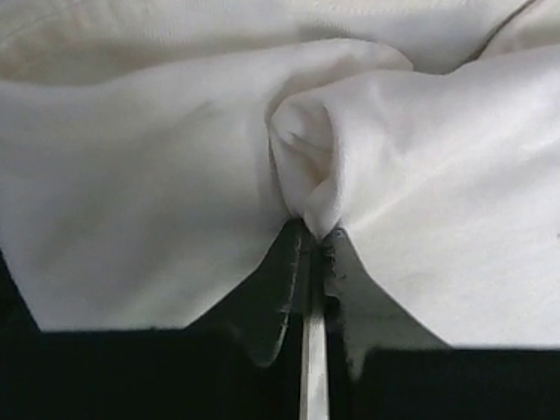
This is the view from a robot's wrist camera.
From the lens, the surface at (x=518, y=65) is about 0.16 meters away.
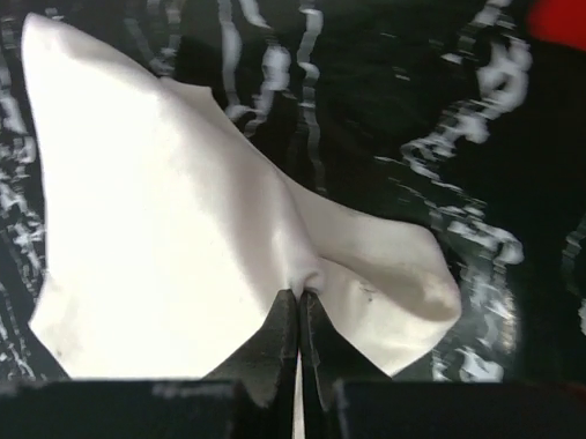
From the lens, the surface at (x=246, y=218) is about 0.17 meters away.
